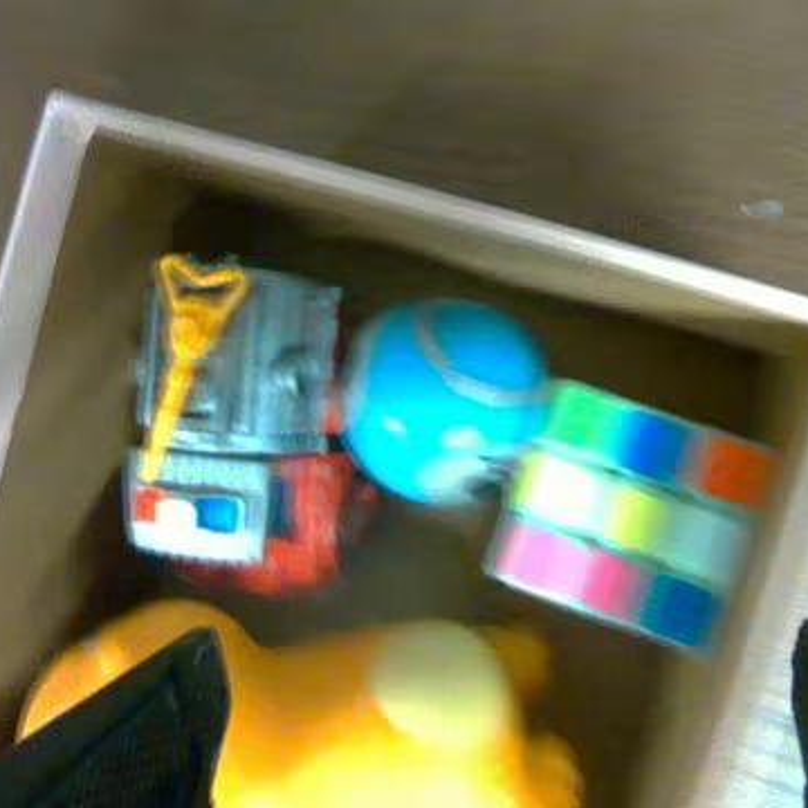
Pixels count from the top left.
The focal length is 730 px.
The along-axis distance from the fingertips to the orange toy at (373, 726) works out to 6 centimetres.
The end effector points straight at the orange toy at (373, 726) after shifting 3 centimetres to the left and 8 centimetres down.
